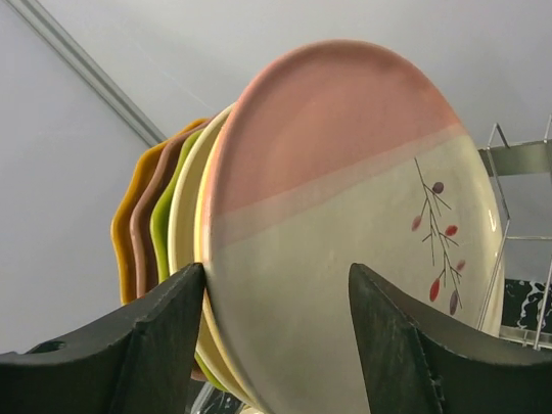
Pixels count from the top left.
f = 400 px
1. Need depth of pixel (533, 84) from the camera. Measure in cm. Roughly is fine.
It's 35 cm away.
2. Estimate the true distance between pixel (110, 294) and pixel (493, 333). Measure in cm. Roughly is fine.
About 67 cm.
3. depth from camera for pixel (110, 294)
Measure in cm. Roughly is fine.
74 cm from the camera.
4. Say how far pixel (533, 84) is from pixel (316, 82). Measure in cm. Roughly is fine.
Best guess: 26 cm.
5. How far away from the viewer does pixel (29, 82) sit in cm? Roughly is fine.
The depth is 65 cm.
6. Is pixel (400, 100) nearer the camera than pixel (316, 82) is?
No
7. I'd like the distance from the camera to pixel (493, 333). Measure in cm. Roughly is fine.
I'd estimate 24 cm.
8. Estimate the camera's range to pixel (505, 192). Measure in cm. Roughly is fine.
Estimated at 47 cm.
